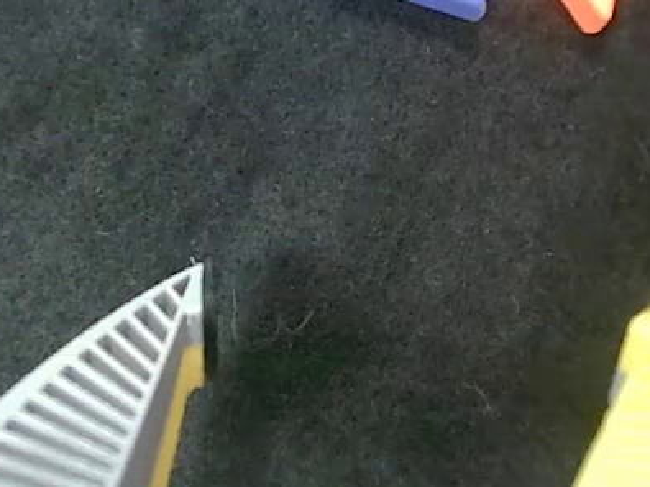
Report the depth value at the surface at <338, 204>. (Unit: cm) Round it. Just the number.
Answer: 14
Q: distance between the surface at <352, 450> and the surface at <498, 189>? (Unit: cm) Round it. Just the number.
Answer: 5
What depth does the camera see the surface at <9, 345> at? (Unit: cm) Round it. Just the number.
Answer: 14
How far is the surface at <557, 30> located from the surface at <330, 335>? (Unit: cm) Round it. Just the number.
Answer: 7
the depth at the surface at <330, 335>? (Unit: cm) Round it. Just the number.
Answer: 14
Depth estimate for the surface at <557, 30>, please. (Unit: cm) Round it. Just the number.
Answer: 14
